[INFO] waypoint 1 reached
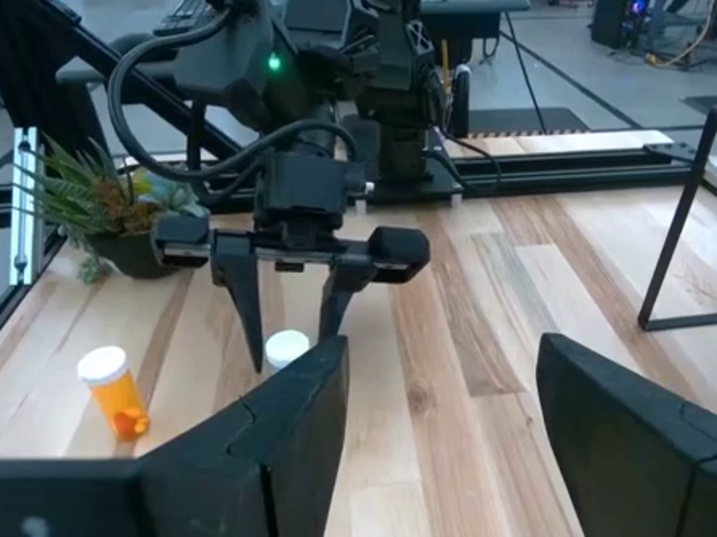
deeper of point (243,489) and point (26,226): Point (26,226).
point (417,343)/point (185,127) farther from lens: Point (185,127).
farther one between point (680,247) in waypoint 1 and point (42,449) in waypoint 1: Point (680,247) in waypoint 1.
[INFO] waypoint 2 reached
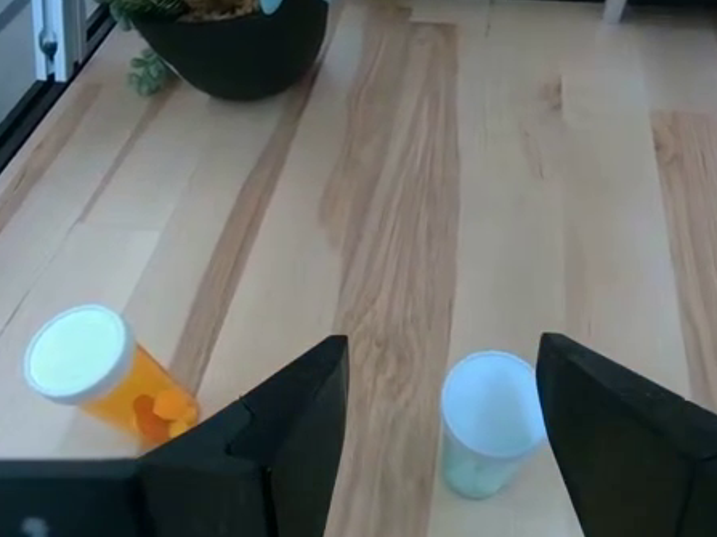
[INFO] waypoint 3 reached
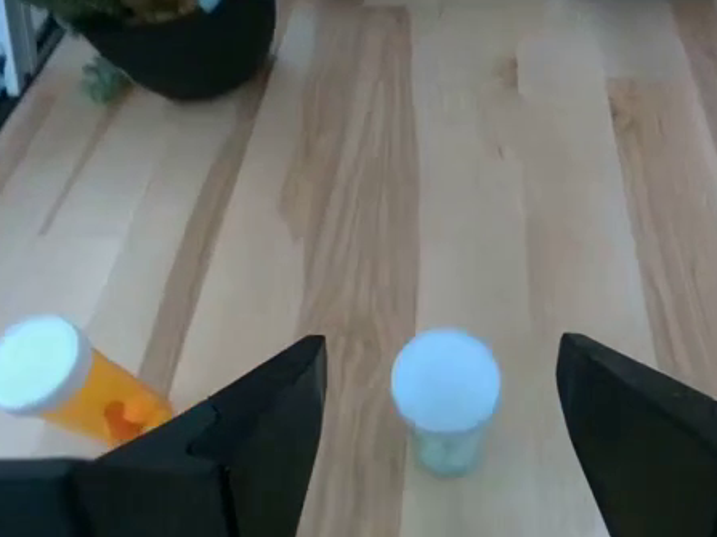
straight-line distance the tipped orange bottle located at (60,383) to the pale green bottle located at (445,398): 10 centimetres.
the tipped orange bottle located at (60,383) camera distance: 14 centimetres.
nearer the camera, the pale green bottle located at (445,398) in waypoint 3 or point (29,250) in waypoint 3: The pale green bottle located at (445,398) in waypoint 3.
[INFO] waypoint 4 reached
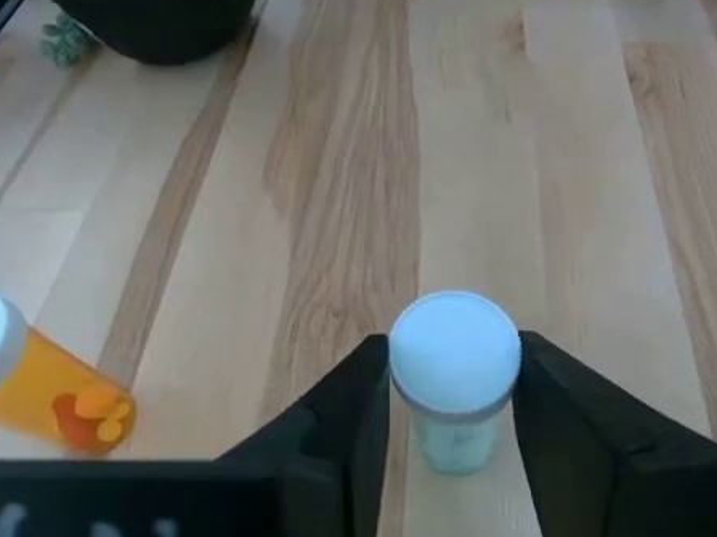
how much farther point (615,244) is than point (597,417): 11 centimetres.
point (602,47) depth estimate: 23 centimetres.
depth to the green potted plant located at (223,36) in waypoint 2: 24 centimetres.
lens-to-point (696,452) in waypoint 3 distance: 6 centimetres.
